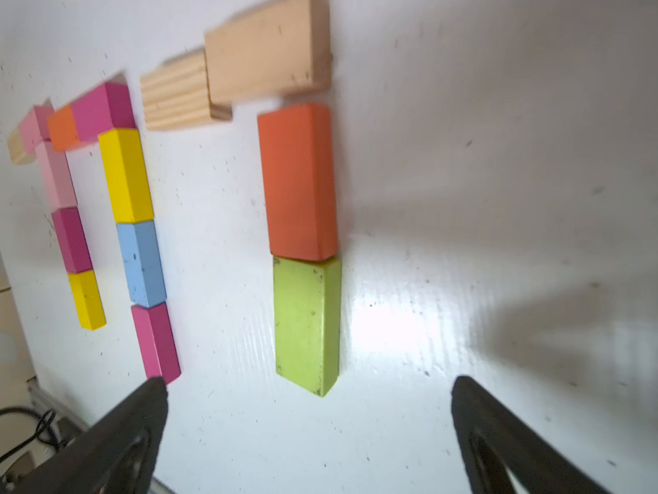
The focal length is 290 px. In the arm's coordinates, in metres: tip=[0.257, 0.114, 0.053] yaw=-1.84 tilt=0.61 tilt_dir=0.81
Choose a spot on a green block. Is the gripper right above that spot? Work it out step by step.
Green block: pixel (306, 323)
Where the gripper would land: (362, 328)
Gap right in the image ≈ -0.022 m
Gap up in the image ≈ 0.003 m
Image right, in the arm's axes = (cos(yaw), sin(yaw)) = (cos(-1.84), sin(-1.84)) = (-0.266, -0.964)
Image up, in the arm's axes = (-sin(yaw), cos(yaw)) = (0.964, -0.266)
Move = gap right · image right + gap up · image up = -0.022 · (-0.266, -0.964) + 0.003 · (0.964, -0.266) = (0.009, 0.020) m
New position = tip + move = (0.257, 0.114) + (0.009, 0.020) = (0.266, 0.134) m
Length of the move = √(0.009² + 0.020²) = 0.022 m
Lined up (within 0.02 m)? 0.022 ≥ 0.02, so no
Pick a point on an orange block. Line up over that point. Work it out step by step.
Orange block: pixel (299, 179)
Where the gripper would land: (362, 328)
Gap right in the image ≈ -0.023 m
Gap up in the image ≈ 0.065 m
Image right, in the arm's axes = (cos(yaw), sin(yaw)) = (cos(-1.84), sin(-1.84)) = (-0.266, -0.964)
Image up, in the arm's axes = (-sin(yaw), cos(yaw)) = (0.964, -0.266)
Move = gap right · image right + gap up · image up = -0.023 · (-0.266, -0.964) + 0.065 · (0.964, -0.266) = (0.069, 0.005) m
New position = tip + move = (0.257, 0.114) + (0.069, 0.005) = (0.326, 0.119) m
Length of the move = √(0.069² + 0.005²) = 0.069 m
Lined up already (within 0.02 m)? 0.069 ≥ 0.02, so no
